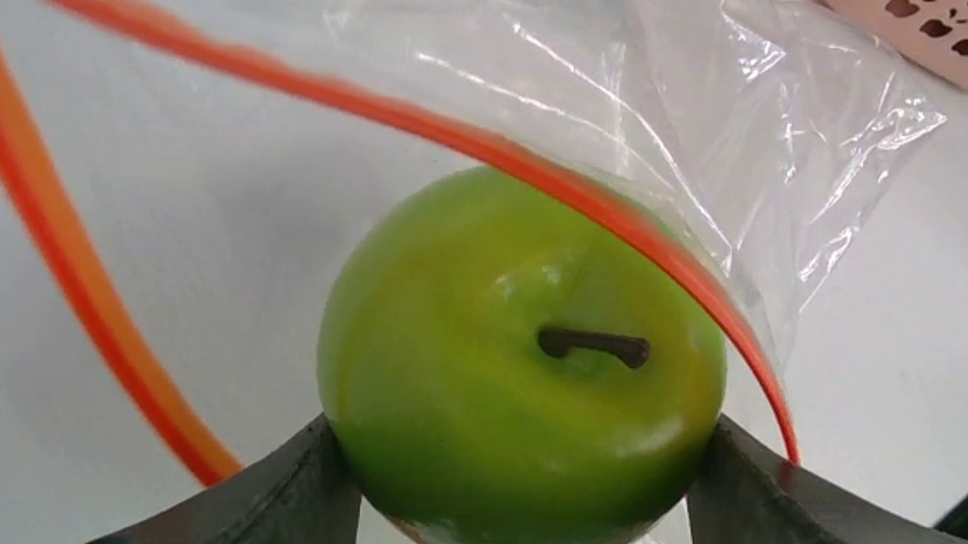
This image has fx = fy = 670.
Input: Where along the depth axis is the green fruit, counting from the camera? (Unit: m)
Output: 0.102 meters
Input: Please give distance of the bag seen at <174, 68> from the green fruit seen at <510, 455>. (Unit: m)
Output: 0.157 meters
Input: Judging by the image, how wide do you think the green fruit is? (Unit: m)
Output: 0.070 meters
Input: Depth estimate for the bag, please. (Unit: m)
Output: 0.184 meters
